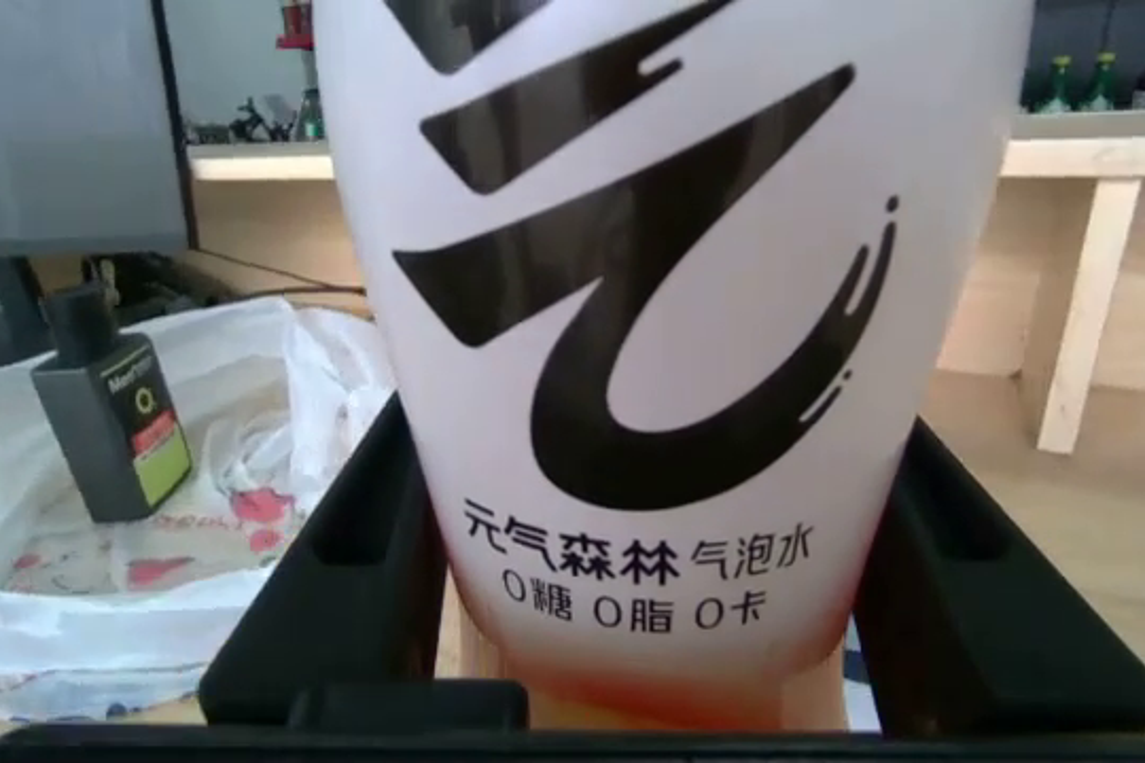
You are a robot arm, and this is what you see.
* **the dark bottle at (96, 382) estimated length:** 13.4 cm
* **the dark bottle at (96, 382) range from camera:** 37.7 cm
